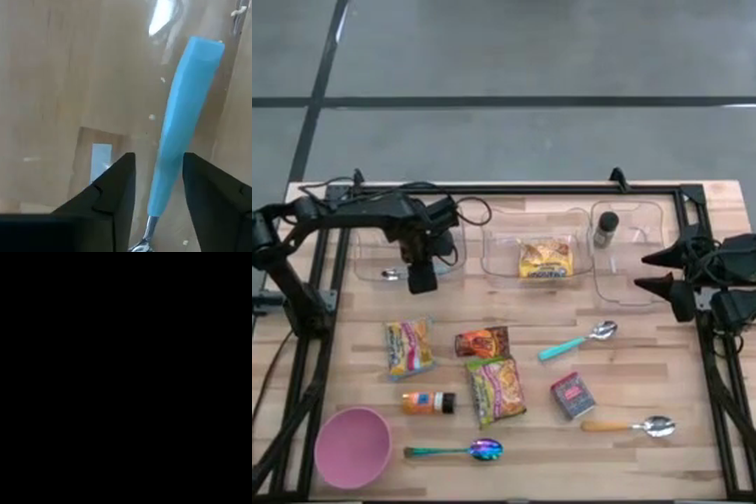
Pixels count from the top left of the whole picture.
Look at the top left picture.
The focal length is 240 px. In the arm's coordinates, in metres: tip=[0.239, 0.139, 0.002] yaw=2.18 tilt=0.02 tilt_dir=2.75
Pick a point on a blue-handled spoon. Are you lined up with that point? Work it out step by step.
Blue-handled spoon: at (181, 117)
Going straight down, the gripper lands at: (160, 158)
Gap right in the picture ≈ 0.009 m
Gap up in the picture ≈ 0.020 m
Picture right, in the arm's axes = (cos(yaw), sin(yaw)) = (cos(2.18), sin(2.18)) = (-0.572, 0.820)
Picture up, in the arm's axes = (-sin(yaw), cos(yaw)) = (-0.820, -0.572)
Move = gap right · picture right + gap up · picture up = 0.009 · (-0.572, 0.820) + 0.020 · (-0.820, -0.572) = (-0.022, -0.004) m
New position = tip + move = (0.239, 0.139) + (-0.022, -0.004) = (0.217, 0.135) m
Length of the move = √((-0.022)² + (-0.004)²) = 0.022 m
Lined up (within 0.02 m)? 0.022 ≥ 0.02, so no
